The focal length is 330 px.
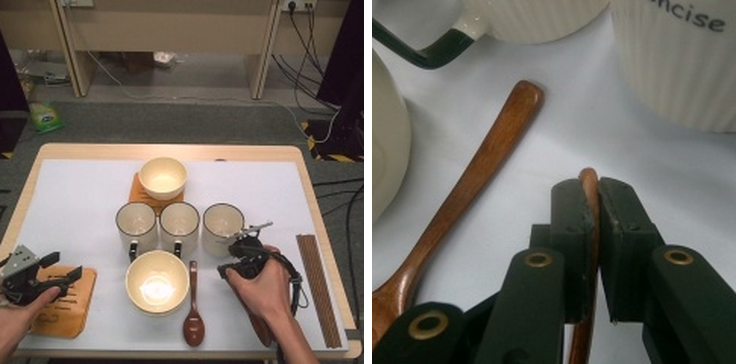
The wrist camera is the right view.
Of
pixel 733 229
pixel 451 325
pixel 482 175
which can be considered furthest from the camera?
pixel 482 175

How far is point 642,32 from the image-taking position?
9.4cm

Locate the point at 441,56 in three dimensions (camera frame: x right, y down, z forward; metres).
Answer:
(-0.049, -0.054, 0.143)

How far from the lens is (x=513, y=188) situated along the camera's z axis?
15.4 cm

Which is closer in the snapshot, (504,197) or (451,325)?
(451,325)

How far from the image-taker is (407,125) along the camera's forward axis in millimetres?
152

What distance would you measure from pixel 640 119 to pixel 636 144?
0.040ft

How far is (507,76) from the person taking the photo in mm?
166

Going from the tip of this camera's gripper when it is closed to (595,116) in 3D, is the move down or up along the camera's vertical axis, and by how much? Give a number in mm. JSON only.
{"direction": "up", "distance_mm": 37}

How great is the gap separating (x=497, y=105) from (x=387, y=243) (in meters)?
0.087

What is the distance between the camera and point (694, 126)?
13.0cm

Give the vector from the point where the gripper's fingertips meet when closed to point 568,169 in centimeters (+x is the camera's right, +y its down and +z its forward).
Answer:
(-0.4, -1.3, 3.7)

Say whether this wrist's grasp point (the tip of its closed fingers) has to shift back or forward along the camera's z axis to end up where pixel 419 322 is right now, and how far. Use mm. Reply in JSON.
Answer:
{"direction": "back", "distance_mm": 55}

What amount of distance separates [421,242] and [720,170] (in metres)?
0.133

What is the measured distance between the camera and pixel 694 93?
105mm

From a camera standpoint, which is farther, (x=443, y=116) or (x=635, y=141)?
(x=443, y=116)

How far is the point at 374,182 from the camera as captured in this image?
13.0 centimetres

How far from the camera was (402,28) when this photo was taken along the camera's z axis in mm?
188

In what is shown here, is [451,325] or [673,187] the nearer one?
[451,325]

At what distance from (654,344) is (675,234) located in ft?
0.232

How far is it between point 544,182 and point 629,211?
2.86 inches

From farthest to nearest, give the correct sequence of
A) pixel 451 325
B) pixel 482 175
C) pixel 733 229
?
pixel 482 175, pixel 733 229, pixel 451 325

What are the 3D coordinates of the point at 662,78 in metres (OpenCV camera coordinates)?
(0.036, -0.034, 0.108)

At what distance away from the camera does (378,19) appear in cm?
19.4

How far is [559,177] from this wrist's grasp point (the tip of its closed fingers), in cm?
3.9

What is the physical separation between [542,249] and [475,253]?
3.43 inches

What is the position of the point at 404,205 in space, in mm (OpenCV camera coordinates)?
(-74, 12, 165)
